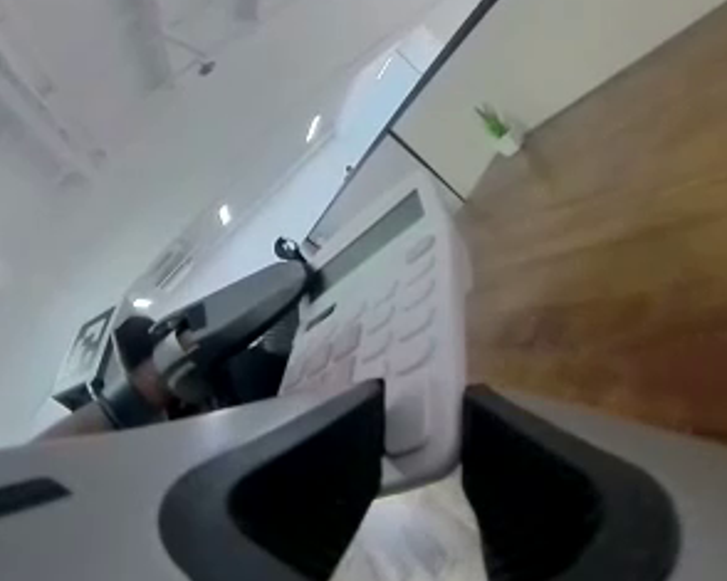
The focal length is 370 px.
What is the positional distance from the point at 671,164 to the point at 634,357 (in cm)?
20.2

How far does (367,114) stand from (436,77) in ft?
15.602

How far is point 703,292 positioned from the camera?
0.182 m

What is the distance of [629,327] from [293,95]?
4803mm

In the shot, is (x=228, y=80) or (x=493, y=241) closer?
(x=493, y=241)

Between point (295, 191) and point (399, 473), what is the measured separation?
5343 millimetres

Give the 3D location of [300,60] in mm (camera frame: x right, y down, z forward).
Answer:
(-884, -2809, 4097)

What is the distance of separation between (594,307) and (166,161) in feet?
15.183

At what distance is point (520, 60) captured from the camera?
594 millimetres

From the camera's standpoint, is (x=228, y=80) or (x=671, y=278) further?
(x=228, y=80)

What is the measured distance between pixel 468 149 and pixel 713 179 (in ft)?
2.530

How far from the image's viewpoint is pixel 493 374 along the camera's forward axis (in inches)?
13.79

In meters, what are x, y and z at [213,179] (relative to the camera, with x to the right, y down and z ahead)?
(-1.812, -1.249, 4.241)

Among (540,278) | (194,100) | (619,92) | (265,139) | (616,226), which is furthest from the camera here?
(265,139)

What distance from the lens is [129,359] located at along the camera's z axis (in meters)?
0.221

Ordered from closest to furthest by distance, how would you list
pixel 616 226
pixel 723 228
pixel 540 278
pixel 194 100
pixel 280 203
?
pixel 723 228
pixel 616 226
pixel 540 278
pixel 194 100
pixel 280 203

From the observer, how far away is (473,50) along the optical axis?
0.643 m

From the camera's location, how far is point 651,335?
0.207 m

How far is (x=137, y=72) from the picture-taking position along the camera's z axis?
3.155 metres

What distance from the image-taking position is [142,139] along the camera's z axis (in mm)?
3715

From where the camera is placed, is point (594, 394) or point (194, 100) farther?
point (194, 100)

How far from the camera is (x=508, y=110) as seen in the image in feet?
2.371

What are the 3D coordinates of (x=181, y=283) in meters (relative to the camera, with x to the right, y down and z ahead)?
(-2.483, -0.030, 5.048)
